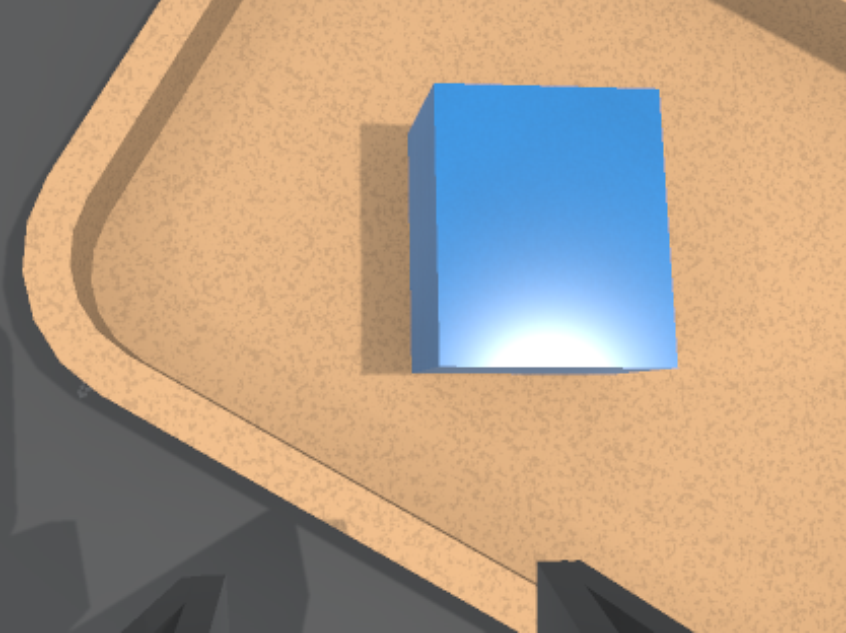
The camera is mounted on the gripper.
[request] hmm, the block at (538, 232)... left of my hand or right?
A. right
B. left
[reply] A.
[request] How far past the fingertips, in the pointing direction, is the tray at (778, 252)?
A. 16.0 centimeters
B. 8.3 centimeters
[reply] B.
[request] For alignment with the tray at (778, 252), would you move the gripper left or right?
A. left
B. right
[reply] B.
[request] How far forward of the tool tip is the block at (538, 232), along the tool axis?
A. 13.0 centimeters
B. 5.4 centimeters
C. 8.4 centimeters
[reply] B.
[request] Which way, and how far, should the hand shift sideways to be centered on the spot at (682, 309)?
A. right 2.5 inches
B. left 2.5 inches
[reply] A.
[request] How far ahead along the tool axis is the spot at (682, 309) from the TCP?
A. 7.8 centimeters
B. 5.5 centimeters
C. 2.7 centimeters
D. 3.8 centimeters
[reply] A.
